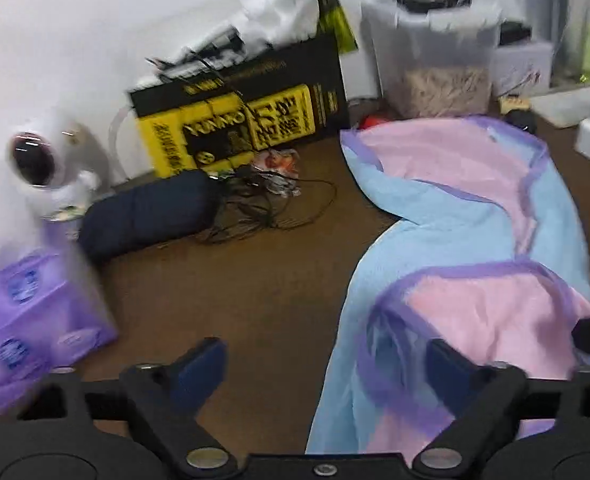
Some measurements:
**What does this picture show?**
A brown tabletop with a pastel pink, blue and purple cloth on the right, assorted items along the back and left, and black gripper parts at the bottom edge.

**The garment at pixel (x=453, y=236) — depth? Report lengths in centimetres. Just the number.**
27.1

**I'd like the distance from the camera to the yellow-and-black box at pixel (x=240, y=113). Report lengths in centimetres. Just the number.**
35.7

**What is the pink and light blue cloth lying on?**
The brown table

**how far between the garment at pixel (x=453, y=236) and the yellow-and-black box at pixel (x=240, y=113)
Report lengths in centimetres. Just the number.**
21.9

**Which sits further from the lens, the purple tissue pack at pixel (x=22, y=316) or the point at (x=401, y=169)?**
point at (x=401, y=169)

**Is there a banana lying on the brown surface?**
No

